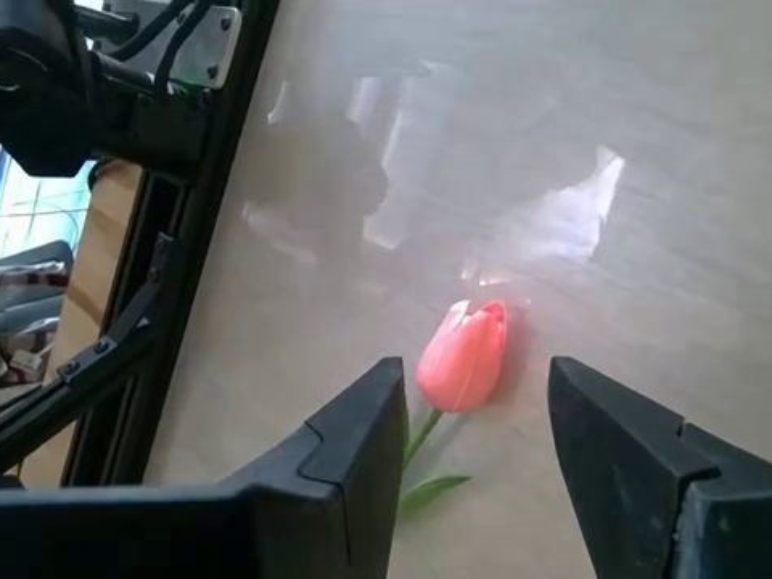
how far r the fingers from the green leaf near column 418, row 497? 15.3 cm.
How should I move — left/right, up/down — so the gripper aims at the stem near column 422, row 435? 1.8 cm to the left, then 9.1 cm down.
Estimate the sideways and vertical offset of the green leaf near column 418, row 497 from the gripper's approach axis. 2.0 cm to the left, then 11.8 cm down.
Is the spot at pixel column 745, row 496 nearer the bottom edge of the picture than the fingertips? Yes.
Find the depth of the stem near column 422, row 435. 24.0 cm.
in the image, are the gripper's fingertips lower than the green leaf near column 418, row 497 No.
